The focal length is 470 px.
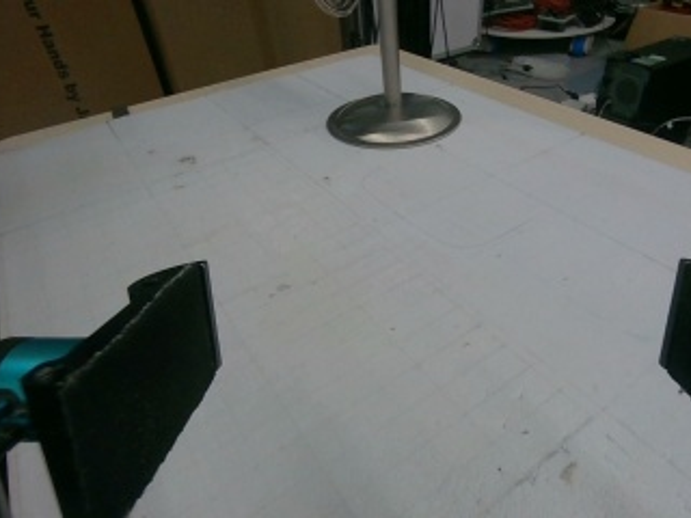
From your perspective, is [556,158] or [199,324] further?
[556,158]

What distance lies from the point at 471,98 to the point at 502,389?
405 mm

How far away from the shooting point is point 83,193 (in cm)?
45.5

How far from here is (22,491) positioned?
22.8 centimetres

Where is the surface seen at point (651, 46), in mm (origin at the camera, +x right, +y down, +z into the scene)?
(1081, -754, 1557)

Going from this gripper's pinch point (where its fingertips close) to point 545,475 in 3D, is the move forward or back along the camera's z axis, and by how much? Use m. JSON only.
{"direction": "forward", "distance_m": 0.086}

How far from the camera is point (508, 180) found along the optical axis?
1.283 ft

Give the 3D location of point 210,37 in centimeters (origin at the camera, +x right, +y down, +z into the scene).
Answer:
(-53.4, -88.5, 192.0)

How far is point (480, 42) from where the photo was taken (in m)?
2.678

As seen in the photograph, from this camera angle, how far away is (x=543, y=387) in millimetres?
231

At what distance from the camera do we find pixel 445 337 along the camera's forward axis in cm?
26.5

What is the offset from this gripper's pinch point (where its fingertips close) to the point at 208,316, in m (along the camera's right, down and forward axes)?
(-0.045, 0.002, -0.020)

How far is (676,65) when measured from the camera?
1436 millimetres

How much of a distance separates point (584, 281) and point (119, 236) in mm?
349

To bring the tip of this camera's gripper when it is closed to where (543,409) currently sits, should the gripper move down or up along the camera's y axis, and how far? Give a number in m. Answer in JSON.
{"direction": "down", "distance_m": 0.065}

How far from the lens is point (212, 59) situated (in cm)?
196.2

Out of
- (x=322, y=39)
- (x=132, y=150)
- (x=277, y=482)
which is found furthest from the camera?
(x=322, y=39)

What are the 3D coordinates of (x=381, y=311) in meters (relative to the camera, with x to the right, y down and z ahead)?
(0.023, 0.033, 0.288)

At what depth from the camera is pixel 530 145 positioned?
1.427 ft

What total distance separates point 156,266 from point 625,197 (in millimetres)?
361

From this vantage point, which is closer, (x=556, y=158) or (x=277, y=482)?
(x=277, y=482)

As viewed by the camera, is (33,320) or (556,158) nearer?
(33,320)

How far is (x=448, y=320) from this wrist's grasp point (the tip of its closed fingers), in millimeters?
173

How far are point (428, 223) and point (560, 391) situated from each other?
0.165 metres

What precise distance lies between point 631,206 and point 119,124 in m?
0.562

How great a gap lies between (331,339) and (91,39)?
6.419ft

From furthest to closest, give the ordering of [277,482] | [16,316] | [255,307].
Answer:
[16,316], [255,307], [277,482]
